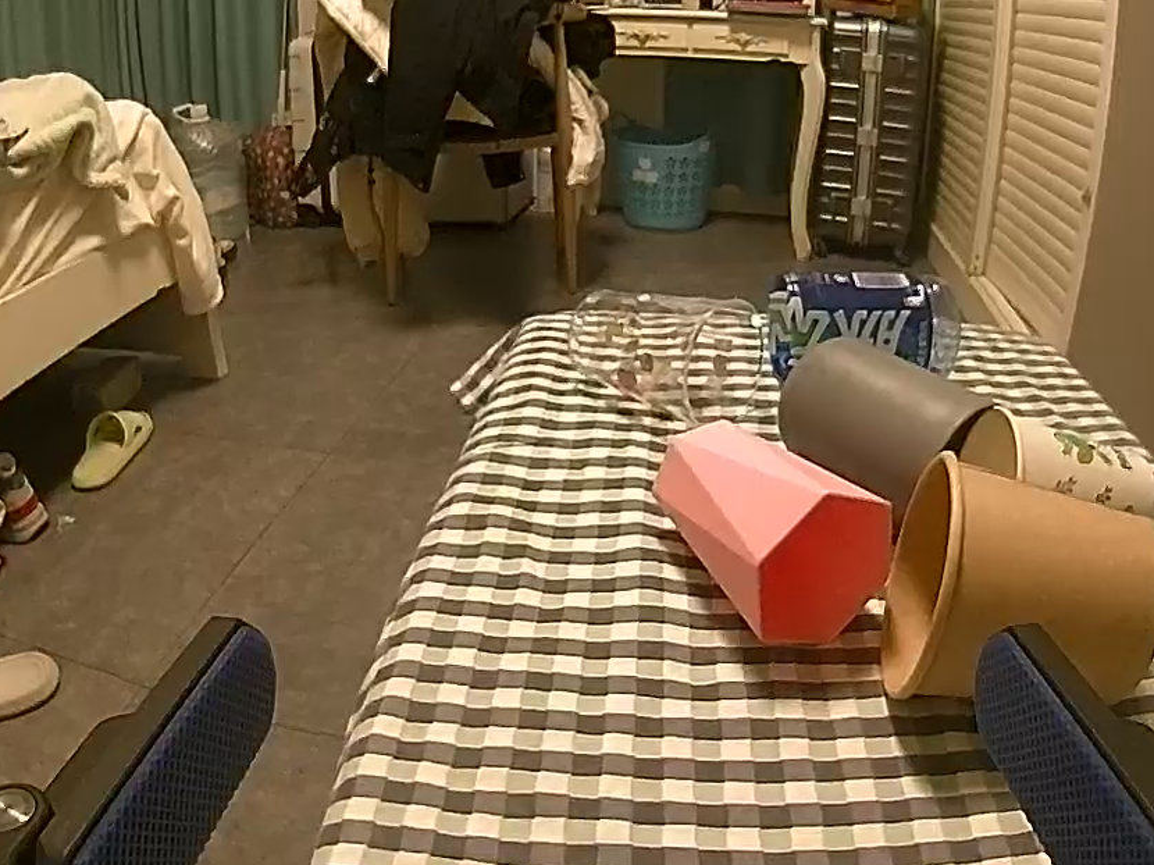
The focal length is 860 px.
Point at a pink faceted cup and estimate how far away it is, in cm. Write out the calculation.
Pixel: (773, 530)
Edge pixels: (731, 601), (805, 460)
Apparent size = √((805 − 731)² + (601 − 460)²) = 159 px
Actual size ≈ 6.0 cm
Distance from the camera = focal length × actual size / apparent size = 860 × 6.0 / 159 = 32.5 cm
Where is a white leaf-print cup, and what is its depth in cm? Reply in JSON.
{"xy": [1078, 462], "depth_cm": 32.9}
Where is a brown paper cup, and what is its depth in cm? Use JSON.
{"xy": [1037, 579], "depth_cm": 24.9}
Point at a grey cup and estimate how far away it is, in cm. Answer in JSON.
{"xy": [868, 413], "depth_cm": 37.9}
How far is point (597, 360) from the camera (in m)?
0.543
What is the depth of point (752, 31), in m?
2.258
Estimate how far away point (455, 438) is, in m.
1.505
